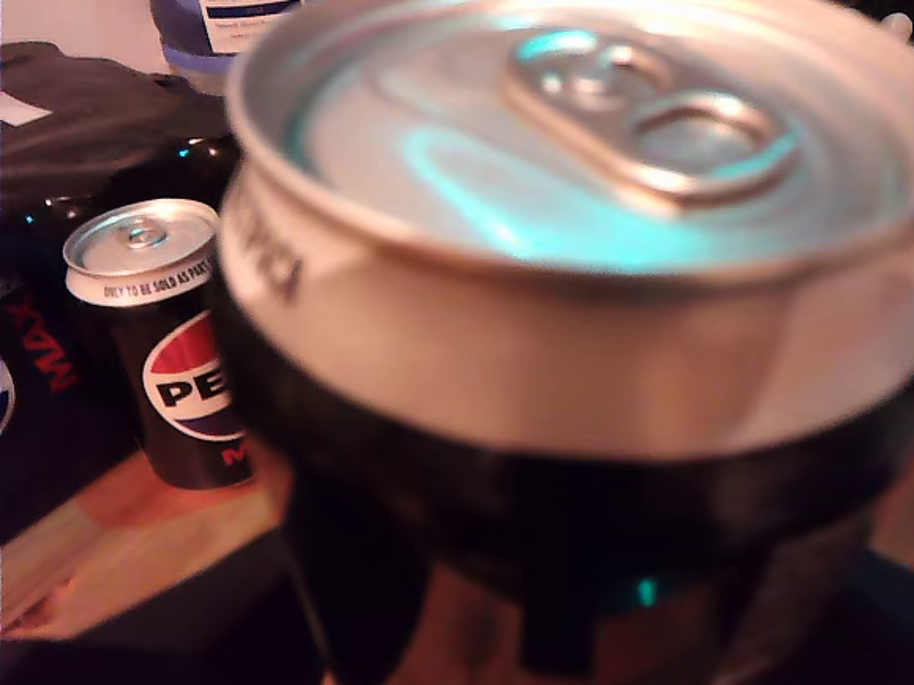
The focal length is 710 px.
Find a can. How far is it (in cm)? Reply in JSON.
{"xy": [138, 259], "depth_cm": 25.5}
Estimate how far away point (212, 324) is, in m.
0.27
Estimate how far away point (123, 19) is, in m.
0.54
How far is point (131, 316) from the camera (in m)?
0.25
